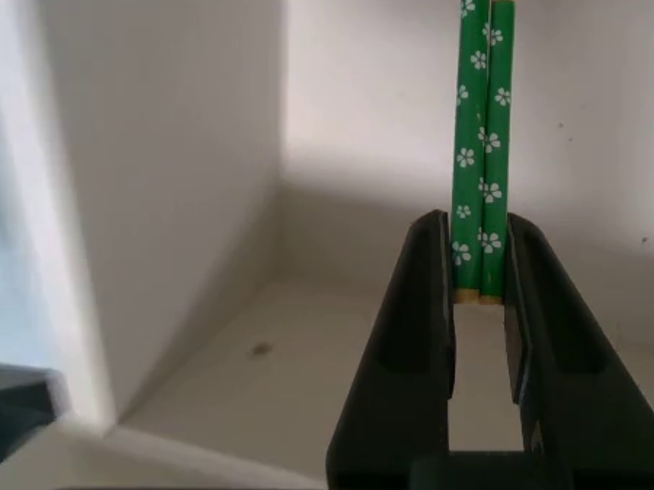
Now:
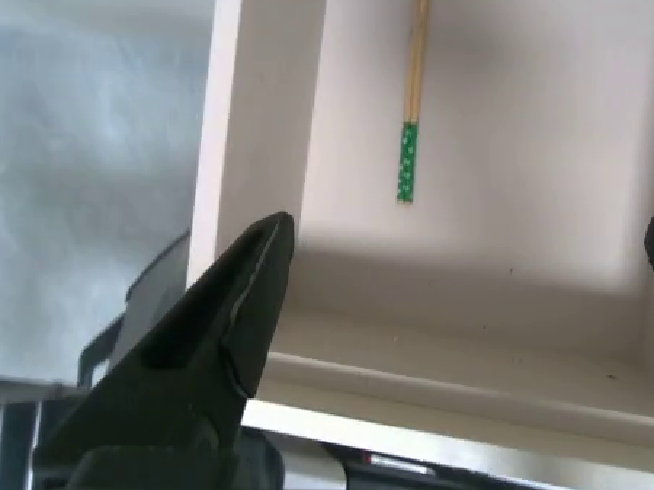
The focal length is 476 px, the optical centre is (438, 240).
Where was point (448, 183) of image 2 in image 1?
[542, 87]
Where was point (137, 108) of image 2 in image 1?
out of view
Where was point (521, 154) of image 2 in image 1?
out of view
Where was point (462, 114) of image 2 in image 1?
out of view
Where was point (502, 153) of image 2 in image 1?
[650, 31]
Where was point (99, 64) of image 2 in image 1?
out of view
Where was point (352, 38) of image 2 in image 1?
out of view
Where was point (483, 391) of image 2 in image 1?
out of view
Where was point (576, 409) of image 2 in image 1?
out of view
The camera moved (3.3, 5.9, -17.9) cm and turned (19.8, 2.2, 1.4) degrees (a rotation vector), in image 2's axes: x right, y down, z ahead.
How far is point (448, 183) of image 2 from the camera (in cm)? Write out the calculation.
Same point in image 1: (542, 87)
Lens distortion: small
With the camera's turn undone = (542, 87) rotated by (-19.8, -2.2, -1.4) degrees = (517, 255)
Parallax in y = 255 - 183 = 72 px
Pixels from centre = 255 - 240 = 15 px
Depth = (focal length * move down - pixels from centre * move ahead) / parallax = (476 * 5.9 - 15 * (-17.9)) / 72 = (2808.4 - (-268.5)) / 72 = 3076.9 / 72 = 42.7 cm
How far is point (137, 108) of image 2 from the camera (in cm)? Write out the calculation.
Same point in image 1: out of view, so can't triangulate
Depth: about 83.3 cm
